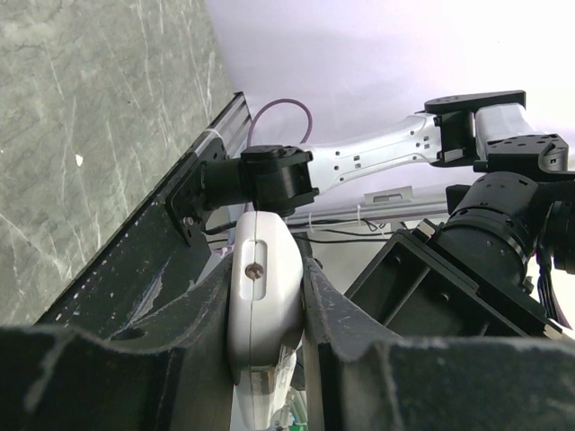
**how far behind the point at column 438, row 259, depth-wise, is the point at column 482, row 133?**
Roughly 0.234 meters

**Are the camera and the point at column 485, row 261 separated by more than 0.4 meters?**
No

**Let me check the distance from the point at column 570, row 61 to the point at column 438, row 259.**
Roughly 0.717 meters

